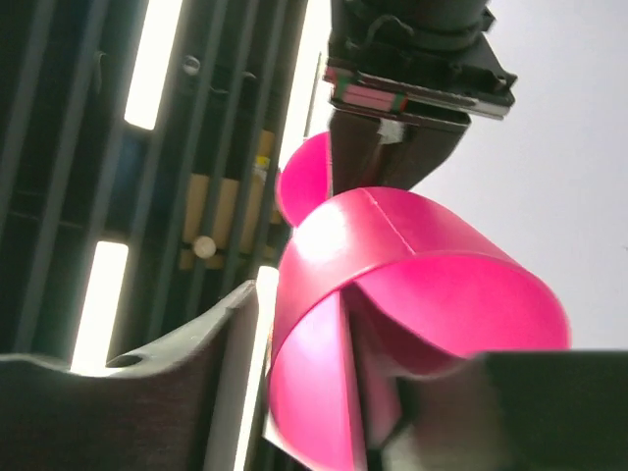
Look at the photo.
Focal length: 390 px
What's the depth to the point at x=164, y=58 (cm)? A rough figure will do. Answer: 170 cm.
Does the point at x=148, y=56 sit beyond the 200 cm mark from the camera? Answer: Nope.
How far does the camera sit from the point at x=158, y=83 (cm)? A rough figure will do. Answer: 170 cm.
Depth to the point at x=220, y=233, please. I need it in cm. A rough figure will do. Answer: 191 cm.
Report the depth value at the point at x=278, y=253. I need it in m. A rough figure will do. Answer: 2.05 m.
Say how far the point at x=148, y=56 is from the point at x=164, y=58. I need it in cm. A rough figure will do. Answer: 7 cm.
